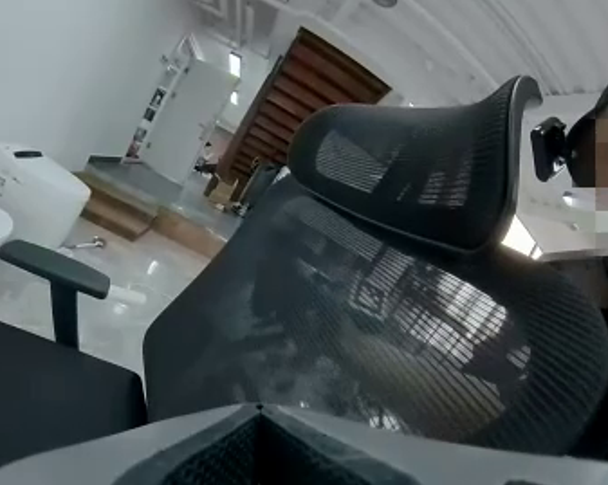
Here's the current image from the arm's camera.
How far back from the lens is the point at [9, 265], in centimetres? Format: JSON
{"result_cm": 94.7}
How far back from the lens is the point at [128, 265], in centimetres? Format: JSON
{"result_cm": 169.3}
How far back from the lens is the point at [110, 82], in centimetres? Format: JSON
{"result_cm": 206.7}
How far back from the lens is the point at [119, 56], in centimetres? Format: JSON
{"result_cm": 198.0}
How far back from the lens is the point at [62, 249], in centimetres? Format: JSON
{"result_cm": 124.7}
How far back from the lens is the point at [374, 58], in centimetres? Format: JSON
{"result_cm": 262.6}
